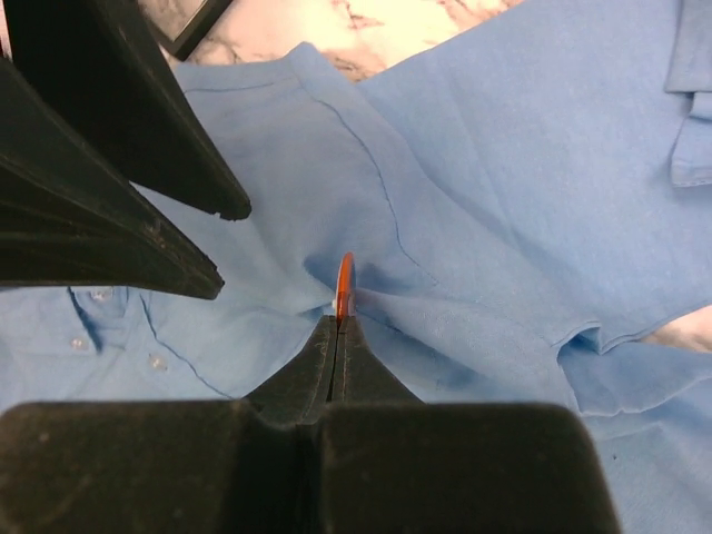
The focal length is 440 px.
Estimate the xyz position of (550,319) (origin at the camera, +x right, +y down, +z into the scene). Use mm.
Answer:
(86, 23, 196)

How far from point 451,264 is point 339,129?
88 mm

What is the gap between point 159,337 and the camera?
0.829ft

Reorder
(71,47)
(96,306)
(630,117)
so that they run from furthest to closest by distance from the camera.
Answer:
(96,306) → (630,117) → (71,47)

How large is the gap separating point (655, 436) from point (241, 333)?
21.0 cm

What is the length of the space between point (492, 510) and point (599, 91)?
9.35 inches

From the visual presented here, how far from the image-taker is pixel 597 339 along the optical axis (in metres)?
0.20

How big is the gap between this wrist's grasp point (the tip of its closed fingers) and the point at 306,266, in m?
0.05

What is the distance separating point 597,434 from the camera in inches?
7.85

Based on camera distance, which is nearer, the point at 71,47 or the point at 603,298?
the point at 71,47

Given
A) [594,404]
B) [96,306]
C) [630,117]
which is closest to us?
[594,404]

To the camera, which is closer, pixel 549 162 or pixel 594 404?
pixel 594 404

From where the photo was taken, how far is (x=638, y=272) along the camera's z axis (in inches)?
8.14

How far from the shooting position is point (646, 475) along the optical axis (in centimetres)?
20.1

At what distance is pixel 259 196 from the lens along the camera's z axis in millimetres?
210

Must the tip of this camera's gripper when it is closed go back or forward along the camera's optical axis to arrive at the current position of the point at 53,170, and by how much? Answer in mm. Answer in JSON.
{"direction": "back", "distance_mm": 55}

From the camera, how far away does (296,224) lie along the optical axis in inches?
7.90

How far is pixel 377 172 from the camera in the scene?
21.1 centimetres

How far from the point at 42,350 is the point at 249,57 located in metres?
0.22

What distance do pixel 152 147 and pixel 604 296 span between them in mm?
205

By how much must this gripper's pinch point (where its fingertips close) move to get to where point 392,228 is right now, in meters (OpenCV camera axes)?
(0.022, -0.039, 0.056)

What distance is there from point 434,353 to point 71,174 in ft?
0.48

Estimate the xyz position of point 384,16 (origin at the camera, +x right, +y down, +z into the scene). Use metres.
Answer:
(0.014, -0.141, 0.240)

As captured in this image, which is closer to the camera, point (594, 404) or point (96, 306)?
point (594, 404)

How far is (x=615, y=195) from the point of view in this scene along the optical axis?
210 mm

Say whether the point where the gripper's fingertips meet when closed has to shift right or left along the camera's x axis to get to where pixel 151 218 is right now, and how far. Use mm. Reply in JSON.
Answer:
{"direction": "left", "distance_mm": 51}

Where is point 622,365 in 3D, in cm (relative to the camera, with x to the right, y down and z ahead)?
(11.9, 4.3, 19.5)
